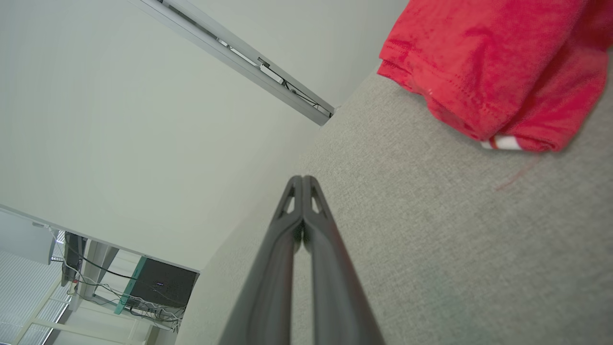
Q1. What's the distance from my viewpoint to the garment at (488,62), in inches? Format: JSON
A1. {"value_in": 5.0}

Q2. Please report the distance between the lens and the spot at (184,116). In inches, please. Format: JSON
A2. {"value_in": 27.6}

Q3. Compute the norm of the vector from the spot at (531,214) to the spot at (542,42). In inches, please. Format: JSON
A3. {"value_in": 3.3}

